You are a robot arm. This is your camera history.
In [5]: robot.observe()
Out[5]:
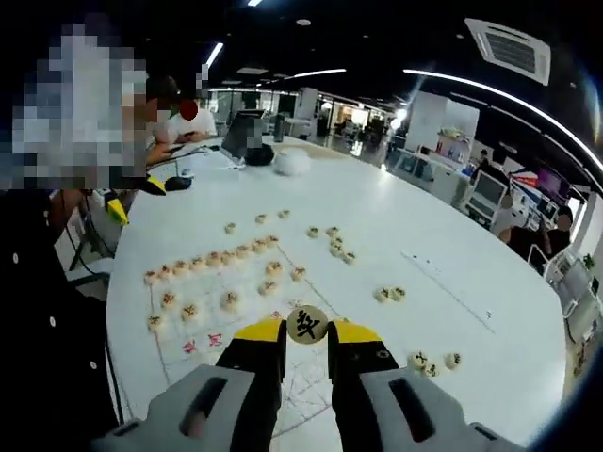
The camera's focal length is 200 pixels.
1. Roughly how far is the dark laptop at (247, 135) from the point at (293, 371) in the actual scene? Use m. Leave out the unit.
0.774
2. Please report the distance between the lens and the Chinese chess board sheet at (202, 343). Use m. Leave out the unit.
0.187
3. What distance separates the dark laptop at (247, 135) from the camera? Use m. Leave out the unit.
0.702
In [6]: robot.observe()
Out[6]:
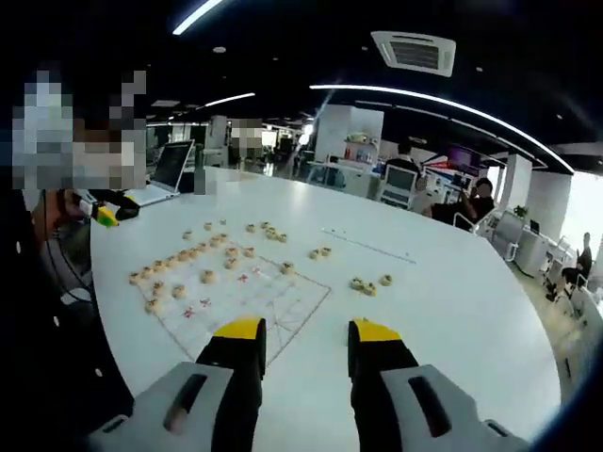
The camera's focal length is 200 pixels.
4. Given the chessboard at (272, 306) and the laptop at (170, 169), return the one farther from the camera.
laptop
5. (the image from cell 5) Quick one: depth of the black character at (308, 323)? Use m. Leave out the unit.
0.110
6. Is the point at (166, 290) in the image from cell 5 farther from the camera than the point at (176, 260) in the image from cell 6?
no
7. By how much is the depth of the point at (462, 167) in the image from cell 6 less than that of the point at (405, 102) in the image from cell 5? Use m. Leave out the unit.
1.701
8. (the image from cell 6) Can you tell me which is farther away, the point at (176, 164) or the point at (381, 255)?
point at (176, 164)
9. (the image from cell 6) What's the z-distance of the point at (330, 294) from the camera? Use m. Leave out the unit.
0.325
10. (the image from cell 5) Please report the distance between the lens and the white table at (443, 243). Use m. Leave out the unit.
0.460
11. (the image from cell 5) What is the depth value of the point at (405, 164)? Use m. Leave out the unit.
3.788
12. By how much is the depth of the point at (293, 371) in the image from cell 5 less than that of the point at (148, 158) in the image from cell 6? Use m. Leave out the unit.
3.996
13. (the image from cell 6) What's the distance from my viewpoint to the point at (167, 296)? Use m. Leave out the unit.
0.249
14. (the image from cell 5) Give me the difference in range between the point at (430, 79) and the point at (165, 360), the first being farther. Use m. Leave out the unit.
2.889
